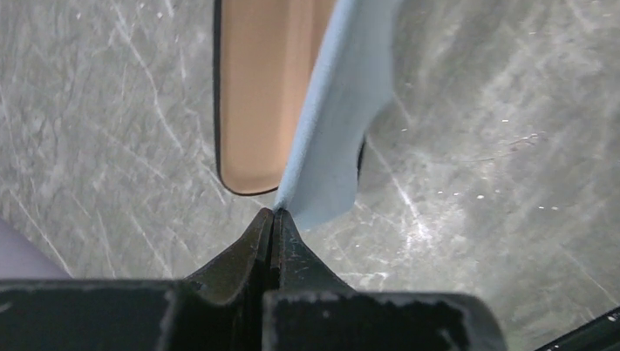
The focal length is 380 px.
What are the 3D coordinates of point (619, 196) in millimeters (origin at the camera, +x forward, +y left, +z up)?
(236, -188, -13)

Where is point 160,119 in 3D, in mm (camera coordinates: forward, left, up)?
(299, 121, 45)

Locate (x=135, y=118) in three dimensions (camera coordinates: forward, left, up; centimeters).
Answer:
(30.5, 14.5, 4.7)

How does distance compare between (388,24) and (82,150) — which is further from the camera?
(82,150)

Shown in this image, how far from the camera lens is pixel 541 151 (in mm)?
238

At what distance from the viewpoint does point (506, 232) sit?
0.262 m

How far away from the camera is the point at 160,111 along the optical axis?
0.973ft

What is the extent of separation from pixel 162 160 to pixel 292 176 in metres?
0.197

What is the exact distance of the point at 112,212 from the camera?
350mm

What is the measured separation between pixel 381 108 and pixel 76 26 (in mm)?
249

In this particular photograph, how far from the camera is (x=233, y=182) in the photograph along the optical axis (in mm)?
251

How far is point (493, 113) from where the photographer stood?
23.7cm

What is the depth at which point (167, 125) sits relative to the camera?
300 millimetres

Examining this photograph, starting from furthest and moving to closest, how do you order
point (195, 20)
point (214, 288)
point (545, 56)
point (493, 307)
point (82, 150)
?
point (82, 150), point (493, 307), point (195, 20), point (545, 56), point (214, 288)

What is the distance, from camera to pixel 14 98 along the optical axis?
332 mm

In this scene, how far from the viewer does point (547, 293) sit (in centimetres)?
27.0

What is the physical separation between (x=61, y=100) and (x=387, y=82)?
0.915ft

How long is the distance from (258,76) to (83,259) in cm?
28.9

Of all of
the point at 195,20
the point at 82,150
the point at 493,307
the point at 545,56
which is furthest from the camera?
the point at 82,150

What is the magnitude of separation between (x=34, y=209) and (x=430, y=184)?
1.277ft

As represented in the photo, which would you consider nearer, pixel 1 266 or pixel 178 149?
pixel 178 149

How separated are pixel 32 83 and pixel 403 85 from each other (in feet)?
1.041

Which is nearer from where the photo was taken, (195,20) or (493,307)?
(195,20)
